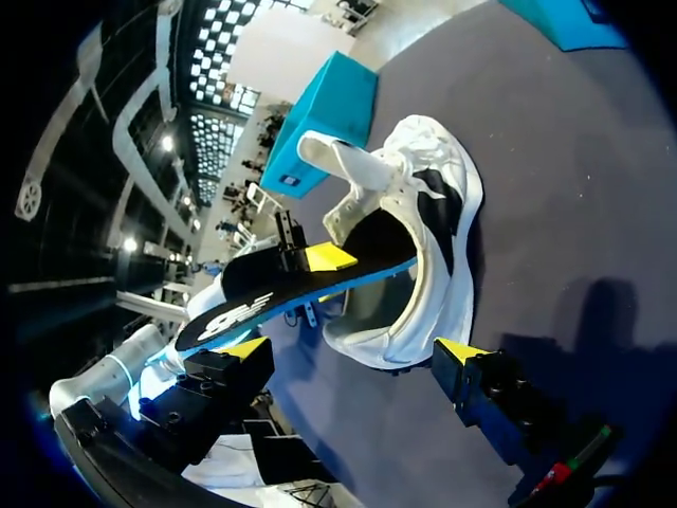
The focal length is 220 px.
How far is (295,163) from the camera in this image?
0.495 metres

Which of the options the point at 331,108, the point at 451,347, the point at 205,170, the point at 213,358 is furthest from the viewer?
the point at 205,170

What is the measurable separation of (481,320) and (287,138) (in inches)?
30.91

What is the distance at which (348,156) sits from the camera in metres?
0.136

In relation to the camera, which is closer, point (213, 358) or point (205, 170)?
point (213, 358)

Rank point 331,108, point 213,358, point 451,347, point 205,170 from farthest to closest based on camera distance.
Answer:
point 205,170 > point 331,108 > point 451,347 > point 213,358

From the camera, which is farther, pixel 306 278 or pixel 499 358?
pixel 306 278

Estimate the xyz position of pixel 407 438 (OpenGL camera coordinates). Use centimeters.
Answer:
(6.3, -20.7, -19.1)

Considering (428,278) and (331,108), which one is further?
(331,108)

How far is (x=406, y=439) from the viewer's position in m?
0.192

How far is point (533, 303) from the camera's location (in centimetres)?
13.5

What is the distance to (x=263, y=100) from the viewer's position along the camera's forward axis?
192.87 inches

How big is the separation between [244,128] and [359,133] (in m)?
6.837

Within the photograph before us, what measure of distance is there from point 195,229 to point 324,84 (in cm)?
684.1

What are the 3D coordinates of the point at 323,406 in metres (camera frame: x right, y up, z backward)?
(-0.056, -0.270, -0.342)

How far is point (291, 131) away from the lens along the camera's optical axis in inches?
27.05

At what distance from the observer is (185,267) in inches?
201.30

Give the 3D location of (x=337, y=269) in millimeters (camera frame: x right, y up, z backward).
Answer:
(-12, -7, -166)

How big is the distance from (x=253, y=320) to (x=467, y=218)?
0.198m

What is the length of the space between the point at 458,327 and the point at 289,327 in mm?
468

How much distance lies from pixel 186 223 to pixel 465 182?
7187mm

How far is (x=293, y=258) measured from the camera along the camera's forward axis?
22.4cm

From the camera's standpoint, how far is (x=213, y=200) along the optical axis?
18.110 feet
